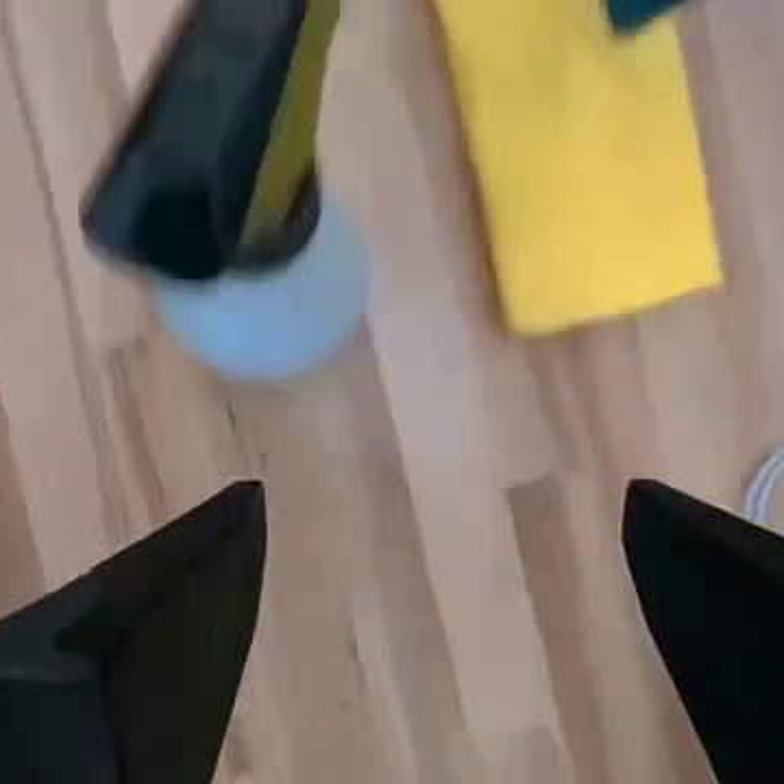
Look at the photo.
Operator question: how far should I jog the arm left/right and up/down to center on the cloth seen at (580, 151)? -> Right 80 mm and up 46 mm
